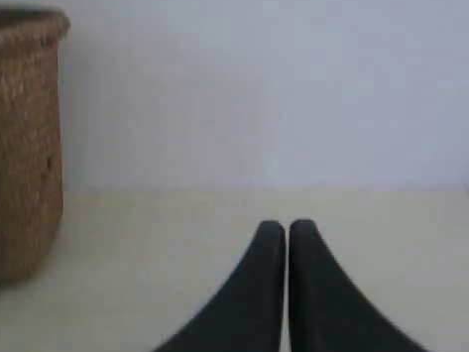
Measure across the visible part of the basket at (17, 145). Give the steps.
Physical size ≈ 29.7 cm
Opposite edges: (23, 8), (23, 279)
Size in the image = 279 − 8 = 271 px
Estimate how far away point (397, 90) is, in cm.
67.6
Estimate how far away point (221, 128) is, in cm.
66.9
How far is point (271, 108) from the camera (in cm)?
66.7
